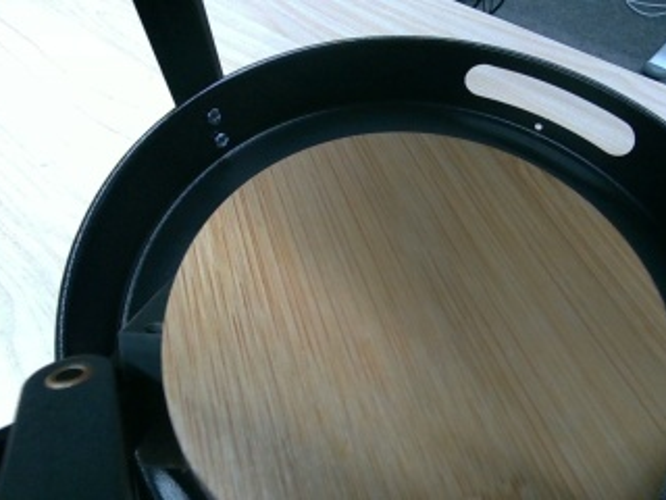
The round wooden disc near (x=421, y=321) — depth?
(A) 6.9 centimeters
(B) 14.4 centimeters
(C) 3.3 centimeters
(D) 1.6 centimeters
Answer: (A) 6.9 centimeters
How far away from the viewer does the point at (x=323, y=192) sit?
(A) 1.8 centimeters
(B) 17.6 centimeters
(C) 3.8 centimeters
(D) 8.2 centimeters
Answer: (D) 8.2 centimeters
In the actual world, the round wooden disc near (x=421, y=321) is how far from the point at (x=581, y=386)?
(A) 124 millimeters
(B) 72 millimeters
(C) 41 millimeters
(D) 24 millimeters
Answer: (D) 24 millimeters
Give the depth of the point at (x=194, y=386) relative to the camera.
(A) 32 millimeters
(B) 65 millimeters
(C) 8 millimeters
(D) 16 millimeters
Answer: (B) 65 millimeters
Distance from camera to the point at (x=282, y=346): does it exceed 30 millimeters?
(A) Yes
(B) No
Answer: (A) Yes
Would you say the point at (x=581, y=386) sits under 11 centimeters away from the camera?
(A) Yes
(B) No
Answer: (A) Yes
